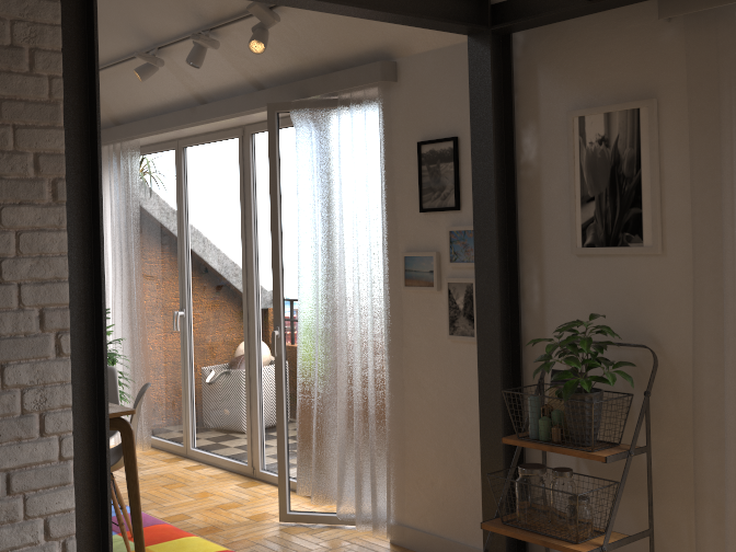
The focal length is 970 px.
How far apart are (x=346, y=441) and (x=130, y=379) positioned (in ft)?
8.44

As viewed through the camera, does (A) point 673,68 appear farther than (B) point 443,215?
No

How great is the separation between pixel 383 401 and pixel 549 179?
4.88ft

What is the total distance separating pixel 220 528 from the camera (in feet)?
17.2

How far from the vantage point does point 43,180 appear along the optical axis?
8.86 ft

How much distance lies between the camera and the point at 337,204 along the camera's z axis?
5046mm

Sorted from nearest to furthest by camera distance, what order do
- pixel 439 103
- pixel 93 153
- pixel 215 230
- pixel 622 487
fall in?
1. pixel 93 153
2. pixel 622 487
3. pixel 439 103
4. pixel 215 230

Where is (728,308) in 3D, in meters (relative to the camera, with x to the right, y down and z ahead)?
(1.24, 0.11, 3.28)

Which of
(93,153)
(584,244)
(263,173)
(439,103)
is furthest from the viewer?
(263,173)

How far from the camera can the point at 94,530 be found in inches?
117

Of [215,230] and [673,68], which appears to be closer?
[673,68]

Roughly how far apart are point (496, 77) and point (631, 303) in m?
1.12

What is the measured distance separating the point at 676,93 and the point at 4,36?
2.26 m

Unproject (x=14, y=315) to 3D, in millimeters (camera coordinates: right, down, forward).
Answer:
(-948, 106, 2660)

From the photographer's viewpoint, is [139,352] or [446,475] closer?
[446,475]

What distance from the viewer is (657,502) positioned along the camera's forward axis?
11.9 feet

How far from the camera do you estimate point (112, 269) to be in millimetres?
7180

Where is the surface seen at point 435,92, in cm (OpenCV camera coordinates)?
(31, -85, 446)

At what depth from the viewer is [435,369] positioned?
4.56 meters

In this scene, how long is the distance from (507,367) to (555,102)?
113 cm

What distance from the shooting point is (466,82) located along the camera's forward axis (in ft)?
14.1

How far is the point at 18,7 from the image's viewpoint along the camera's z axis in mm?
2648

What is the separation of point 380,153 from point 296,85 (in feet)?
2.49
